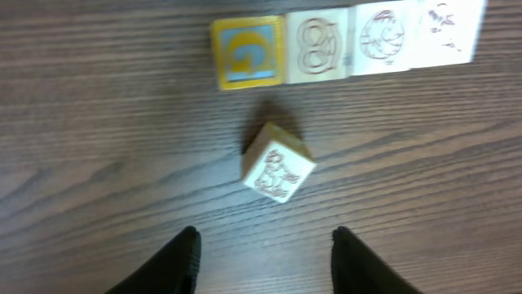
Straight-line distance from the fingertips of the gripper to the yellow wooden cube at (247, 37): greater than 10 centimetres? Format: JSON

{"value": false}

Is the Euclidean distance from the gripper fingertips to the pale cream wooden cube at (278, 167) greater than 7 centimetres? Format: JSON

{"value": false}

